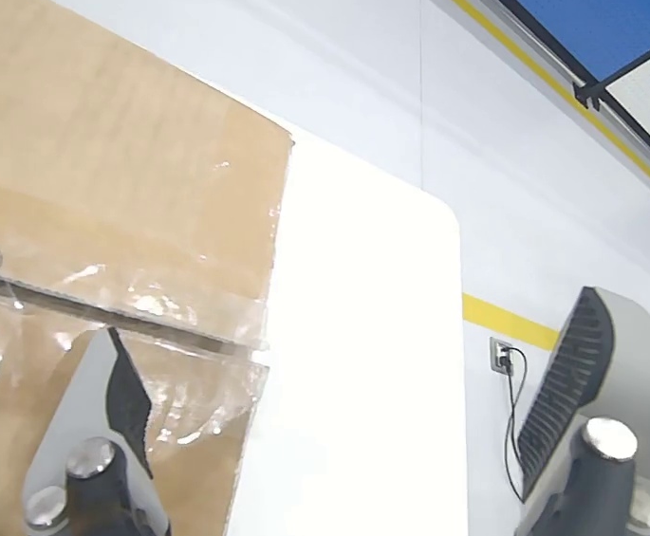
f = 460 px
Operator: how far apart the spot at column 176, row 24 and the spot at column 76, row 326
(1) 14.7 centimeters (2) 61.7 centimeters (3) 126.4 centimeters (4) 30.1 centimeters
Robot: 3
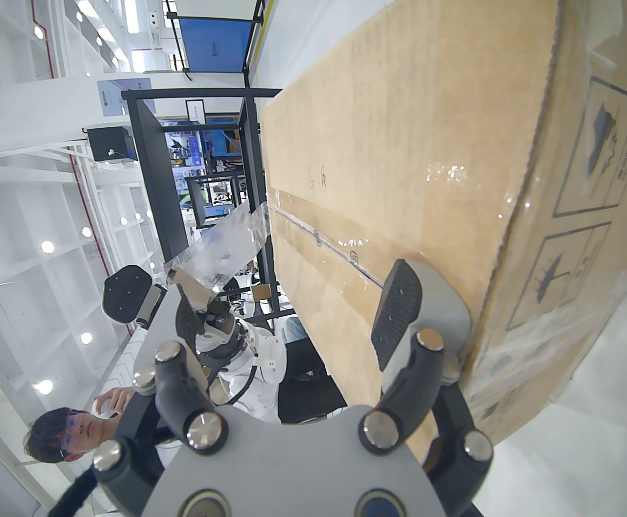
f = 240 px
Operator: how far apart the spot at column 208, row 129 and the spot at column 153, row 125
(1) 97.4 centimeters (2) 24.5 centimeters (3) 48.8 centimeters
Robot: 2
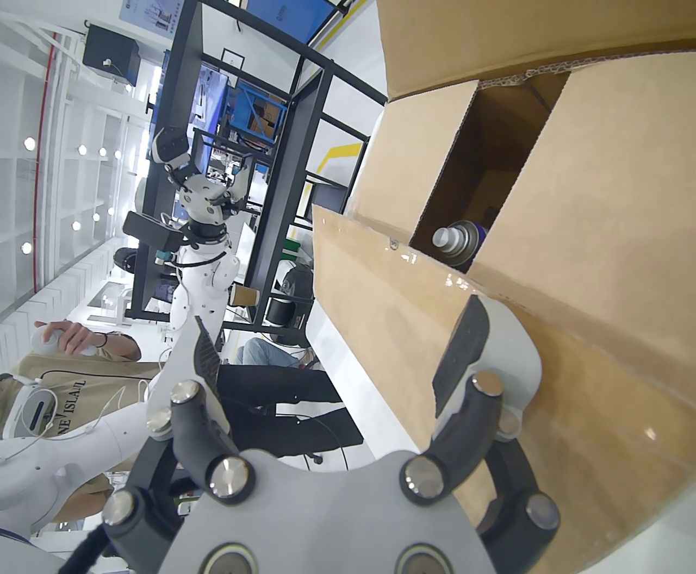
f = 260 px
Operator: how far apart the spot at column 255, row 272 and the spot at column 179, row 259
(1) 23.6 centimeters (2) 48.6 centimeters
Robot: 2
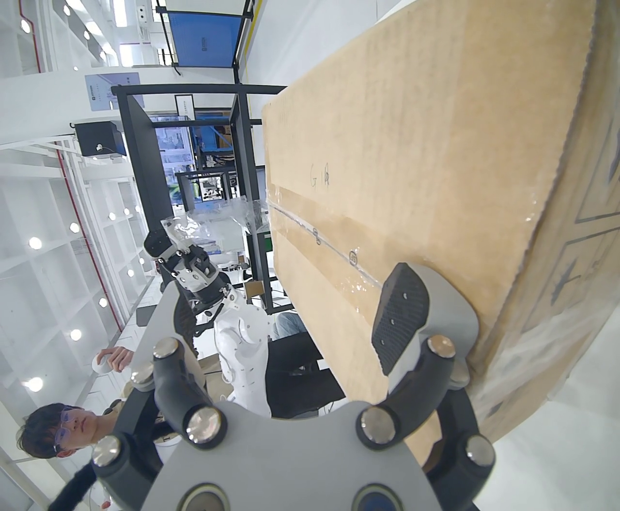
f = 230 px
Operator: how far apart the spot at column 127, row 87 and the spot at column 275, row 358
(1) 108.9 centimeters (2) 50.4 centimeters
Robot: 1
